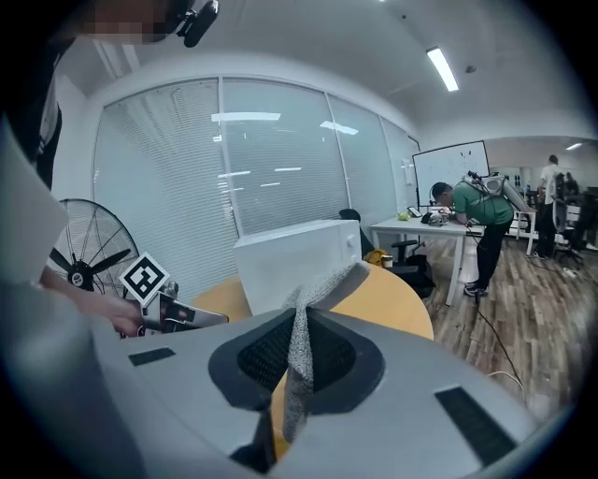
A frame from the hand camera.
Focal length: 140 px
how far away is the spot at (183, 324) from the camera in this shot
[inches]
6.9 inches
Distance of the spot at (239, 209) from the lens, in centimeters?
94.9 centimeters
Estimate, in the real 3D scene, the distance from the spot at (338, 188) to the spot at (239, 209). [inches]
37.2 inches
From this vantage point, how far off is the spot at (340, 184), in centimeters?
134.0 centimeters
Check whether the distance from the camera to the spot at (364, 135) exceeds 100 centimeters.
Yes
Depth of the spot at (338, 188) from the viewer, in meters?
1.332 meters
